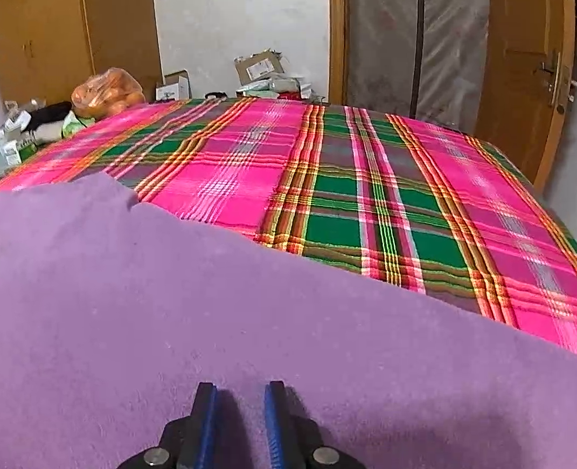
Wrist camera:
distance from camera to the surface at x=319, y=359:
0.126 m.
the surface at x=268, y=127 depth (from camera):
0.435 m.
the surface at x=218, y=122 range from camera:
0.463 m.
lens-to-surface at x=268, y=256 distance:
0.172 m.
